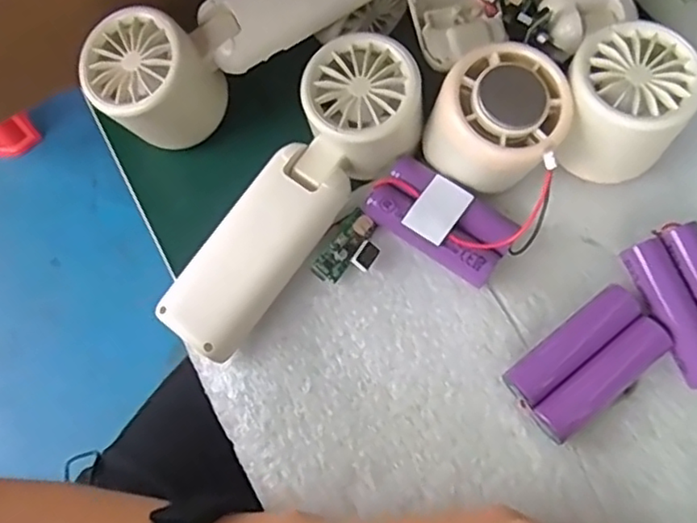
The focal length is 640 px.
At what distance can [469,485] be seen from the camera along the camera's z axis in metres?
0.279

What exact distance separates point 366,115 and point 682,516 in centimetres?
21.6

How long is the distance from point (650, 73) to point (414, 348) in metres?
0.157

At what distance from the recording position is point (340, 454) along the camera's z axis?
0.930 feet

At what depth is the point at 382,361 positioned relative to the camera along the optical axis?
0.297 meters

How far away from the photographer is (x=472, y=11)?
0.311m

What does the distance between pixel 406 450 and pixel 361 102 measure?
156 mm

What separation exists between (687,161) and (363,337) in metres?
0.176

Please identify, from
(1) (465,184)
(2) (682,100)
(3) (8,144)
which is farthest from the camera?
(3) (8,144)

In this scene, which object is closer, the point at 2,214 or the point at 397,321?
the point at 397,321

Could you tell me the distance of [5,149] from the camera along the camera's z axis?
1.153 metres

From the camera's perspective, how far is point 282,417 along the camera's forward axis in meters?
0.290

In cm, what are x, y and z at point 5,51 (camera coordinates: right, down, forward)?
(-16.4, -10.0, 29.8)

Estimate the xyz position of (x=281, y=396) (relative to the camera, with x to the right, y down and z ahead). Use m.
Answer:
(-0.031, 0.062, 0.295)

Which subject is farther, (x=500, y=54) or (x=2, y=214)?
(x=2, y=214)

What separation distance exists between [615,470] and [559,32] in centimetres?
20.0

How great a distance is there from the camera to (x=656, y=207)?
0.307 metres

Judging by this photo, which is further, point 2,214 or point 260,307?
point 2,214

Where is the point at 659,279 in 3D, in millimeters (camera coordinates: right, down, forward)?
(137, 8, 287)

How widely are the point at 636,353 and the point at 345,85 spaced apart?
0.173 m

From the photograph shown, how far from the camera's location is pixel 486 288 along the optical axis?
0.993ft

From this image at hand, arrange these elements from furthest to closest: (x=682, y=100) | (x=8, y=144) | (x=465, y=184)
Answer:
1. (x=8, y=144)
2. (x=465, y=184)
3. (x=682, y=100)

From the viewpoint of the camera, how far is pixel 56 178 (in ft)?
3.844
